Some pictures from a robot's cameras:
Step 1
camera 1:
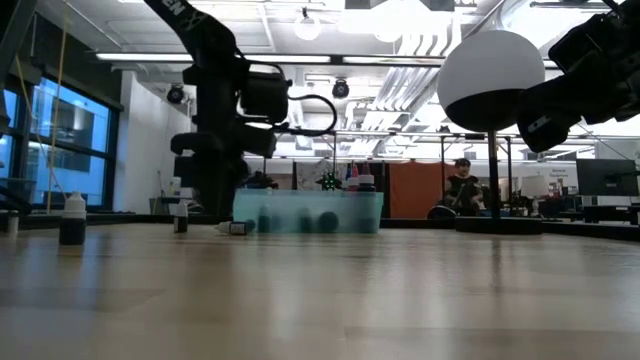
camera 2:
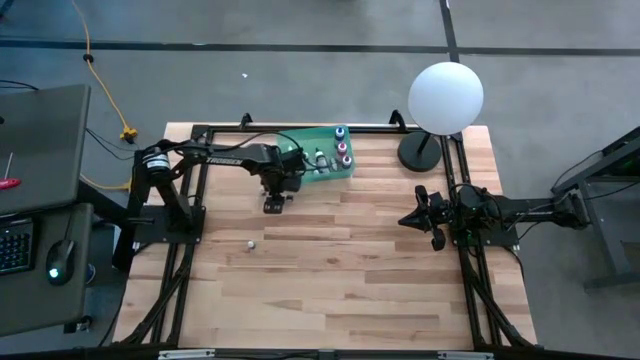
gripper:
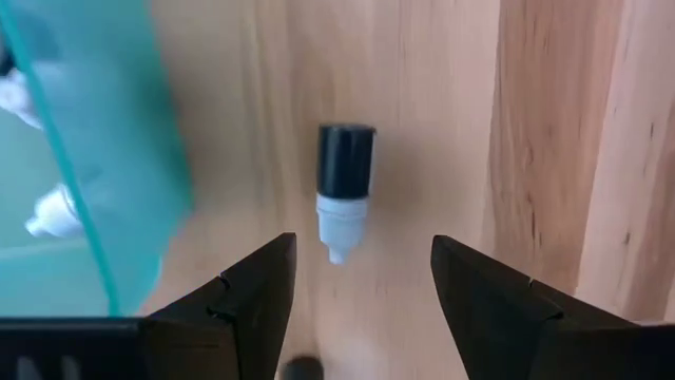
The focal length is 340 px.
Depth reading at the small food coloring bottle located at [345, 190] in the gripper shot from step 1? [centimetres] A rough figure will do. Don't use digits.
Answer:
eleven centimetres
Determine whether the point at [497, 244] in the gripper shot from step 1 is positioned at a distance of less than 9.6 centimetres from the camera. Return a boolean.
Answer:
false
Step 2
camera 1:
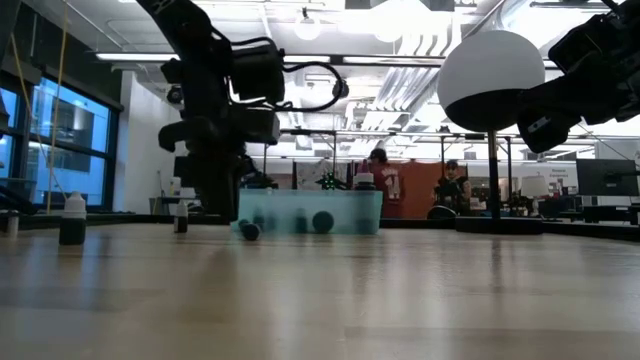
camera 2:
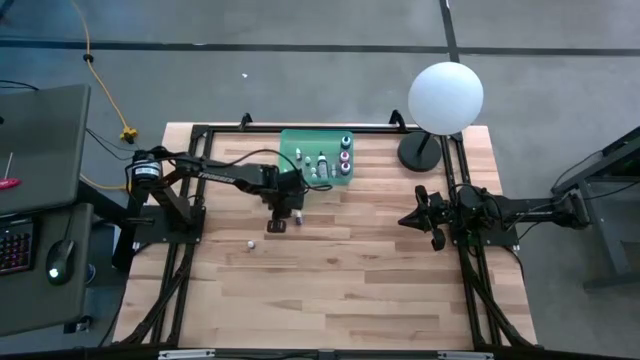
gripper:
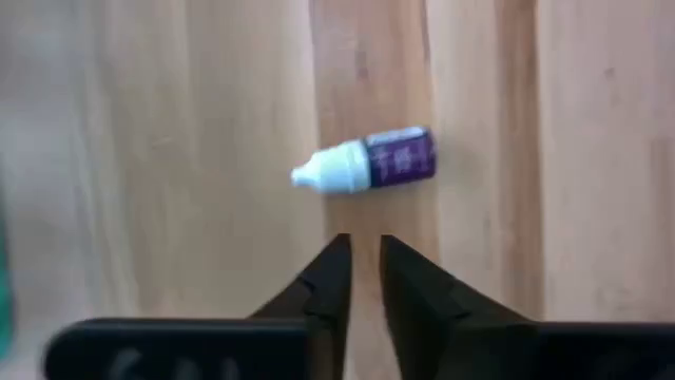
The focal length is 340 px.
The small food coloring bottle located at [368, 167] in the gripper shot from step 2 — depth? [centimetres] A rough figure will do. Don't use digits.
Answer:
twelve centimetres
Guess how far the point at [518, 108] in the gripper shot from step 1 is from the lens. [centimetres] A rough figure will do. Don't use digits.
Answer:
thirteen centimetres
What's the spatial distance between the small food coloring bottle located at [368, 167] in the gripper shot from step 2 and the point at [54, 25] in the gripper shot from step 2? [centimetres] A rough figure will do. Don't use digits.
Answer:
twelve centimetres
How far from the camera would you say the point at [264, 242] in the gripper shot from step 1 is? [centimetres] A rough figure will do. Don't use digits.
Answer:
thirteen centimetres
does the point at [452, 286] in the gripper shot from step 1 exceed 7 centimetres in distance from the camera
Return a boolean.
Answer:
true
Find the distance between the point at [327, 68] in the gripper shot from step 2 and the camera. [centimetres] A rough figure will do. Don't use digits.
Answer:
thirteen centimetres
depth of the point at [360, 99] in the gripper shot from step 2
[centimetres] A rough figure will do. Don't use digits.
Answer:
thirteen centimetres
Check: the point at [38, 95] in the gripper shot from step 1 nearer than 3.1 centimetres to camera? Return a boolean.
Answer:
false
